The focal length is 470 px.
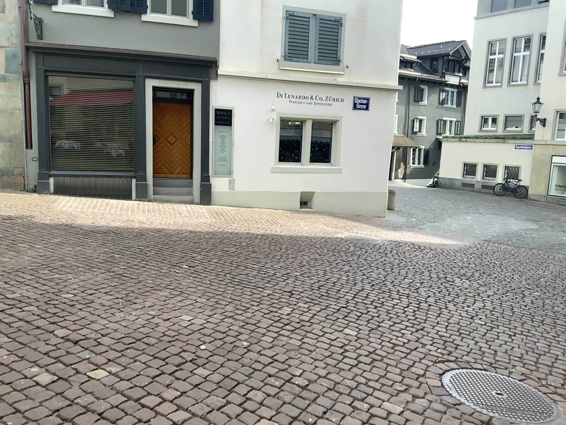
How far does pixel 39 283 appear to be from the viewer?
13.6 feet

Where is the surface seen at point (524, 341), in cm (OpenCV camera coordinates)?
(219, 114, 421)

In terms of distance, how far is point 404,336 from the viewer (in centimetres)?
398

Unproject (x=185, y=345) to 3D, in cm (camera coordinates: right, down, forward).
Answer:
(-63, 91, 323)

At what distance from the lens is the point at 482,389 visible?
320 centimetres

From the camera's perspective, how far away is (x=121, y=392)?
2.55 m

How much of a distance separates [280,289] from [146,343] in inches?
77.7

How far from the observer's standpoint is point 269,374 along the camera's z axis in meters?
2.98

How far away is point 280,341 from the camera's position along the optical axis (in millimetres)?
3547

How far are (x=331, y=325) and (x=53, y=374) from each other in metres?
2.22

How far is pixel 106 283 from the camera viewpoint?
4.38 metres

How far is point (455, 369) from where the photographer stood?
3453mm

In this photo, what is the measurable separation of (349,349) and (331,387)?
66 cm

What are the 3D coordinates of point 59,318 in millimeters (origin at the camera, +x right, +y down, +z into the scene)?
(-1578, 764, 3402)

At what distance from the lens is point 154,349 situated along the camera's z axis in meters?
3.10
